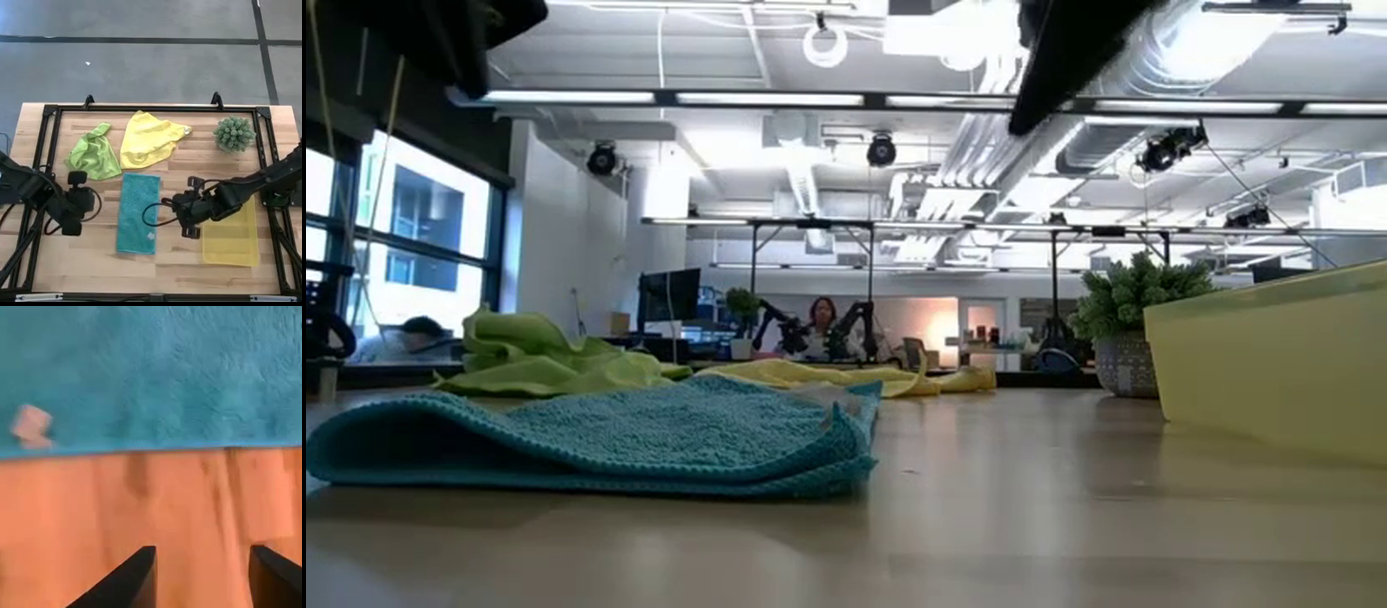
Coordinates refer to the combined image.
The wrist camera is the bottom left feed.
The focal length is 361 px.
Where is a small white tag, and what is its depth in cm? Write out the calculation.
Pixel: (31, 424)
Opposite edges: (32, 405), (32, 448)
Span in pixels = 448 - 405 = 43 px
Actual span ≈ 3.1 cm
Distance = focal length * actual span / span in pixels = 361 * 3.1 / 43 = 26.0 cm
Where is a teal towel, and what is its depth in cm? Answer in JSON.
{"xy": [143, 371], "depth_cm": 26.2}
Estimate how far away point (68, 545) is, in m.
0.242
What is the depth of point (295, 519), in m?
0.264
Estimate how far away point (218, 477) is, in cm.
26.1
